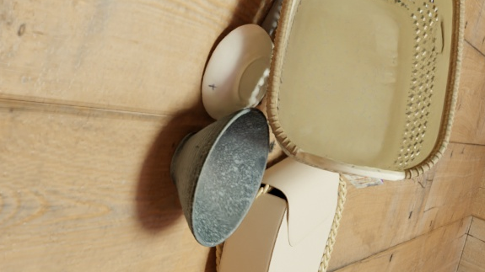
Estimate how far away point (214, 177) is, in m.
0.714
